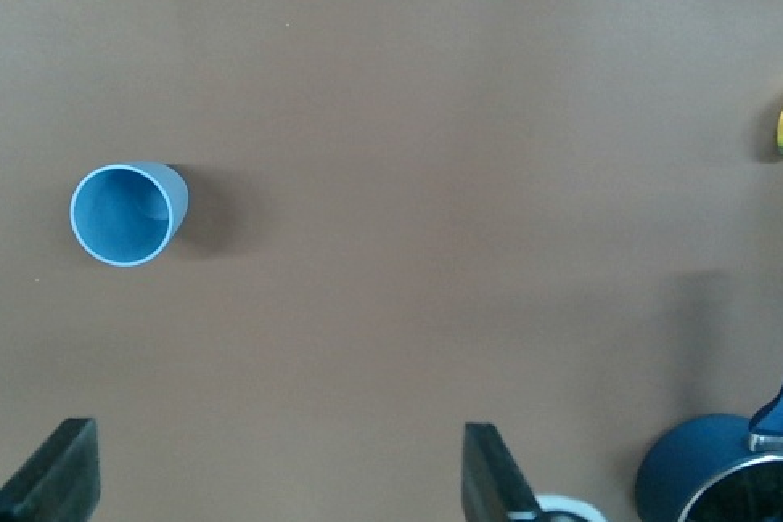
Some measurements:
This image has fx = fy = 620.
left/right + up/down from the gripper axis to the cup at column 127, row 207
(Unit: m) A rough figure will do.
left 0.17 meters / up 0.02 meters
With 0.3 meters more along my pointing direction, would I still be short of the cup at column 127, row 207? Return a boolean.
true
